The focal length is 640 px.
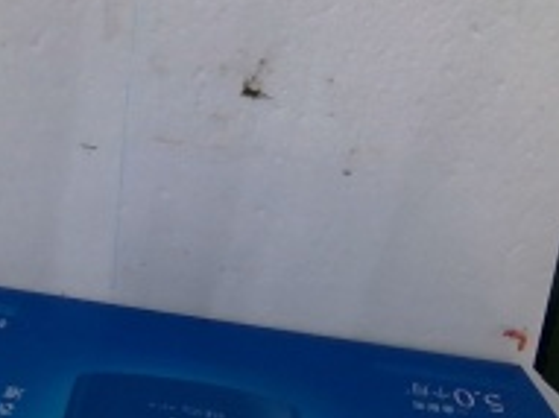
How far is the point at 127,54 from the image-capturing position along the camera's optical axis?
7.93 inches

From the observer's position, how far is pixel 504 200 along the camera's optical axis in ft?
0.754

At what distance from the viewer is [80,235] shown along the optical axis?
0.722 ft

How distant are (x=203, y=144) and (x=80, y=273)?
0.066 m

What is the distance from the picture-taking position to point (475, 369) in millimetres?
240

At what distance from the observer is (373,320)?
0.241 m

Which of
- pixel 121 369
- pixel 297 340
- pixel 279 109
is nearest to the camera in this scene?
pixel 121 369

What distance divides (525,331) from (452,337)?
0.026 meters

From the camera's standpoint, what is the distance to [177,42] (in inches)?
7.95

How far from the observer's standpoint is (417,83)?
21.4 centimetres

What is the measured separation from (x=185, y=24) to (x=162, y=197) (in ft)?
0.190

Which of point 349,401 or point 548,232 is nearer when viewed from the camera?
point 349,401

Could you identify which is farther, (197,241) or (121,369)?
(197,241)

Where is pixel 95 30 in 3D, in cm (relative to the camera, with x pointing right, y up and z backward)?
(-5.9, 5.7, -19.8)

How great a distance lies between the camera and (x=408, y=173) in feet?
0.733

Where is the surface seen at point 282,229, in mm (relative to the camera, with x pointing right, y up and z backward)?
(0, -7, -226)

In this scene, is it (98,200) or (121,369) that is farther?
(98,200)

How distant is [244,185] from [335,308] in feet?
0.191

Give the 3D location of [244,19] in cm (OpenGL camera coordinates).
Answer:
(-1.2, 5.9, -20.2)

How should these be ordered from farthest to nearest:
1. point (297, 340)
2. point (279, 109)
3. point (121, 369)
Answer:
1. point (297, 340)
2. point (279, 109)
3. point (121, 369)

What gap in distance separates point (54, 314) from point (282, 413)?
0.087m

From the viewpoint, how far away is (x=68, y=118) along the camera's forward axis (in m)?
0.206

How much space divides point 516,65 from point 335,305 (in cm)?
9.9
